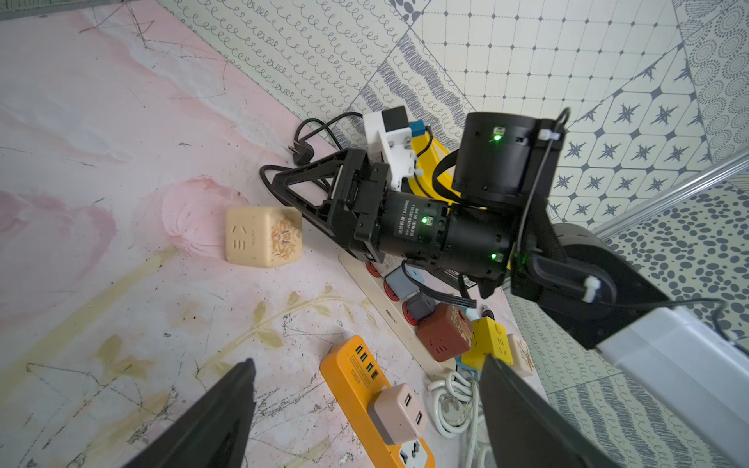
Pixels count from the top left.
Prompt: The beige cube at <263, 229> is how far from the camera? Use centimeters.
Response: 25.3 cm

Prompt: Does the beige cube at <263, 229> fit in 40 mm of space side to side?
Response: no

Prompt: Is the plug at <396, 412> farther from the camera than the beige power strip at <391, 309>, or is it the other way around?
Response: the beige power strip

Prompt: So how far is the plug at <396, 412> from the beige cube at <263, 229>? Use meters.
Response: 0.205 m

